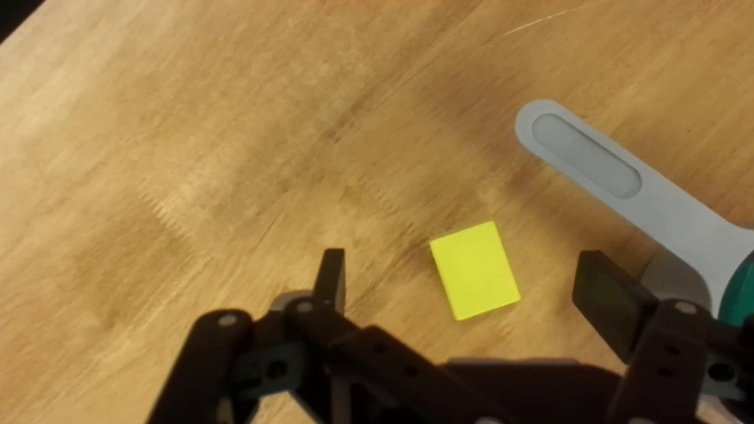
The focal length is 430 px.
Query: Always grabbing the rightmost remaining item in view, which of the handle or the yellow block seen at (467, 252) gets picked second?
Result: the yellow block
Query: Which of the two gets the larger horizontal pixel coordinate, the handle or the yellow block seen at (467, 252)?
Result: the handle
